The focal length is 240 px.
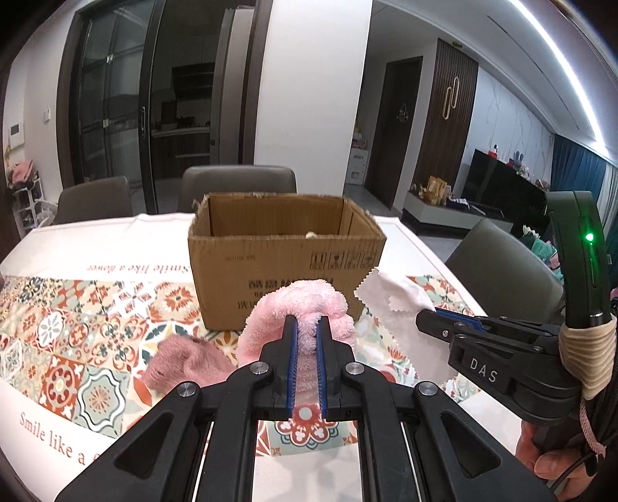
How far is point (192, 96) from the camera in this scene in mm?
2563

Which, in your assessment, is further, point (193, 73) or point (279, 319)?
point (193, 73)

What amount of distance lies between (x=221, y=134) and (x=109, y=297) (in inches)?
56.39

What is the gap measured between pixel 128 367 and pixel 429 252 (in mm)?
697

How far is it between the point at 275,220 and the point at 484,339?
34.4 cm

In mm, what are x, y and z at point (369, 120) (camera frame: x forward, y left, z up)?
(3215, -1003, 2278)

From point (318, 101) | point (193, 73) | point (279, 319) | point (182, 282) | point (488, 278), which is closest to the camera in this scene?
point (279, 319)

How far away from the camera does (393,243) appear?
1.980 ft

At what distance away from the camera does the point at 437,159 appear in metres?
2.240

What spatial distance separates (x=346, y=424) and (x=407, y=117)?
10.429ft

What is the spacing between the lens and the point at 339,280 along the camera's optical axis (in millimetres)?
297

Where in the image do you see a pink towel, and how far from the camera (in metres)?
(299, 305), 0.125 metres

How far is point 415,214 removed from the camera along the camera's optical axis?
231.8cm

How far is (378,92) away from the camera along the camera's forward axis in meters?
2.822

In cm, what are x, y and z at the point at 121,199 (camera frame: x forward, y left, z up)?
(57.8, 59.9, 20.7)

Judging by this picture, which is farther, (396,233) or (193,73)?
(193,73)

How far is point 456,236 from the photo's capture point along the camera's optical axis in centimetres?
250.5

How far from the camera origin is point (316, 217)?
401 millimetres
